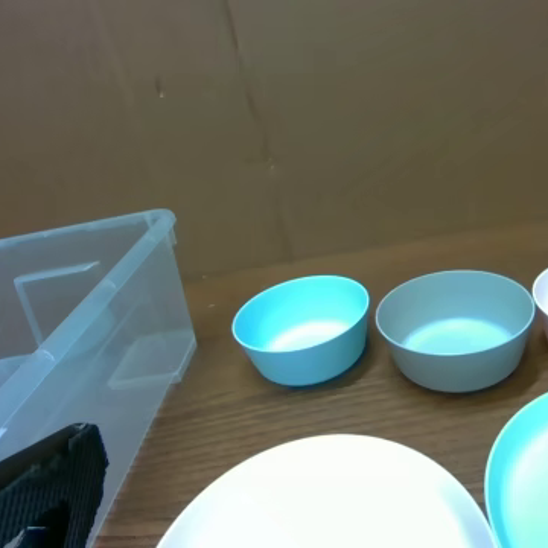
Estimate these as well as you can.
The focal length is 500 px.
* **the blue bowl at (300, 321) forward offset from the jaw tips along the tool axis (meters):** 0.340
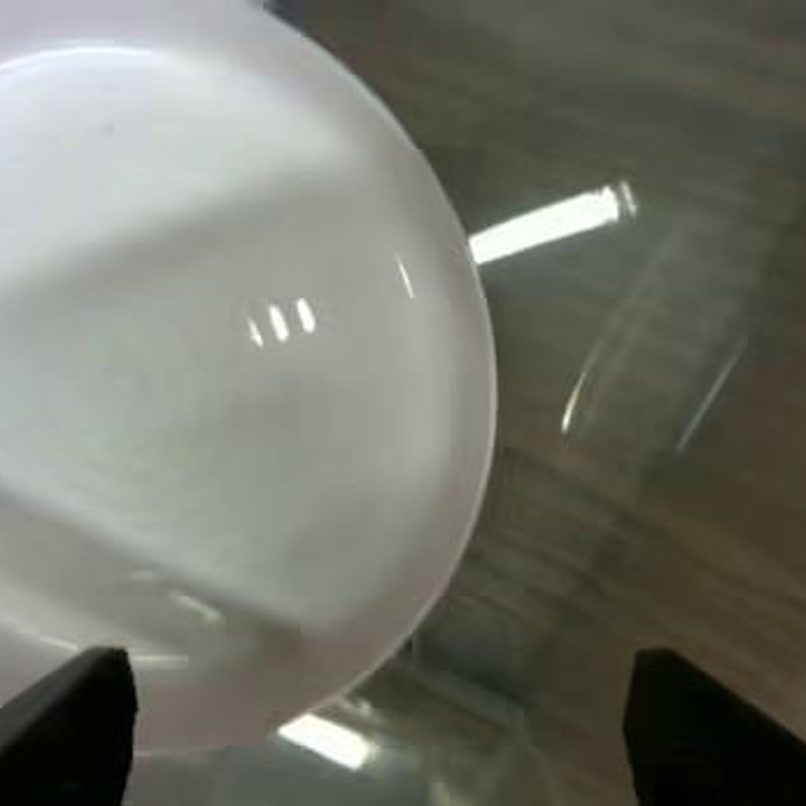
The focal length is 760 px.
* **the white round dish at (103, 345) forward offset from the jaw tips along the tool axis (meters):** 0.099
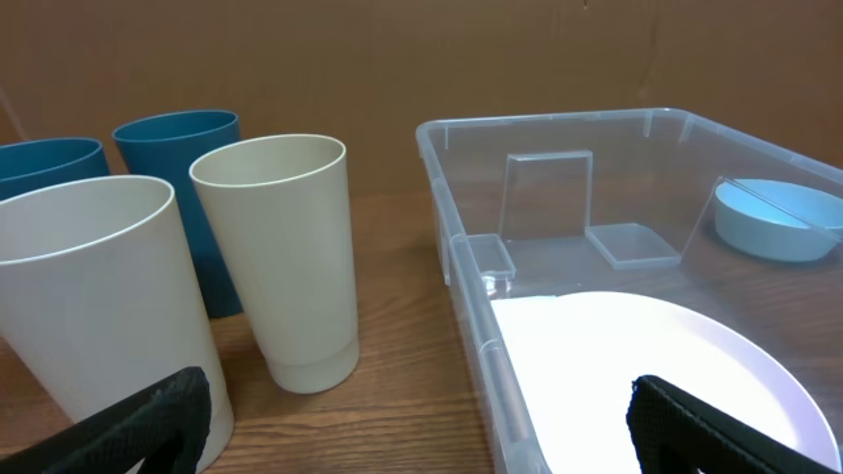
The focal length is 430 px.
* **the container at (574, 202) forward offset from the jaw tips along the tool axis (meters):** 0.369
